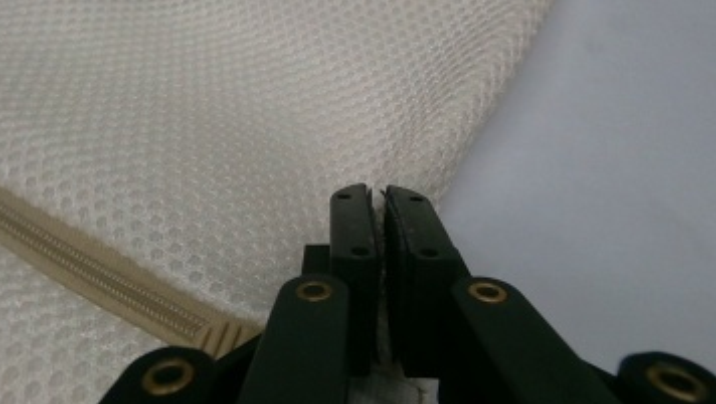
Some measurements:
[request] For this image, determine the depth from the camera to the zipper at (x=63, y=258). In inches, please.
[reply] 3.8 in
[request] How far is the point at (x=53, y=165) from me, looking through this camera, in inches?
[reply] 4.2 in
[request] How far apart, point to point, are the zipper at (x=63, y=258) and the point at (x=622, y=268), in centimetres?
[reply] 14.4 cm
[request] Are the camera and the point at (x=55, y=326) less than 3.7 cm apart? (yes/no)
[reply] no
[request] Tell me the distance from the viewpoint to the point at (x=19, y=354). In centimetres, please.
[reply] 8.6 cm
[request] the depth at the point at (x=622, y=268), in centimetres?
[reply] 12.3 cm
